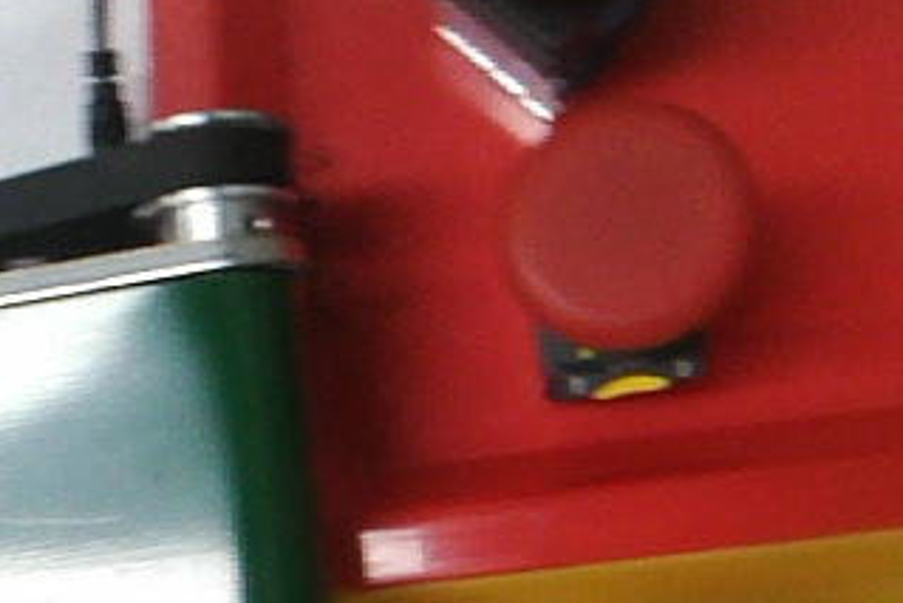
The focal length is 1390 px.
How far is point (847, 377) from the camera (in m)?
0.28
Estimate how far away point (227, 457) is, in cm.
22.2
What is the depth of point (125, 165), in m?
0.23
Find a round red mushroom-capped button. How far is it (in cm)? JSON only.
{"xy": [629, 208], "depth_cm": 20.7}
